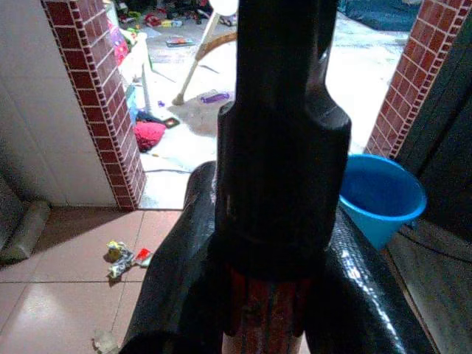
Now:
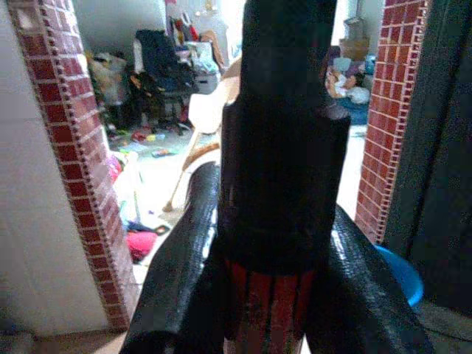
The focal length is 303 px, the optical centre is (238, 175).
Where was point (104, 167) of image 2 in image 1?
[106, 41]
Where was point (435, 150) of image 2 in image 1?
out of view
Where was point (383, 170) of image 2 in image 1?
[418, 78]
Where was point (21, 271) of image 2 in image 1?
[29, 144]
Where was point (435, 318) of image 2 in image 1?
[428, 235]
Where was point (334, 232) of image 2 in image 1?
on the gripper
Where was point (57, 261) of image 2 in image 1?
[63, 138]
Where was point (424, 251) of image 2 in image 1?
[437, 171]
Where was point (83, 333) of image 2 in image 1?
[93, 208]
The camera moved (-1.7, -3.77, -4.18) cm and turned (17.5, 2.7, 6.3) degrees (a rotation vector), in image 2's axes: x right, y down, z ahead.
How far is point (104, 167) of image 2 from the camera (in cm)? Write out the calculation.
Match in image 1: (106, 41)
Lens distortion: small
Without the rotation = (106, 41) rotated by (-17.5, -2.7, -6.3) degrees = (91, 154)
Parallax in x = 91 - 104 = -13 px
Pixels from centre = 91 - 238 = -147 px
Depth = (focal length * move right - pixels from centre * move ahead) / parallax = (303 * (-1.7) - (-147) * (-4.18)) / (-13) = (-515.1 - 614.46) / (-13) = -1129.56 / (-13) = 86.9 cm
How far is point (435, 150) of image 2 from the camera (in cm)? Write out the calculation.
Match in image 1: out of view, so can't triangulate
Estimated depth: about 83.2 cm
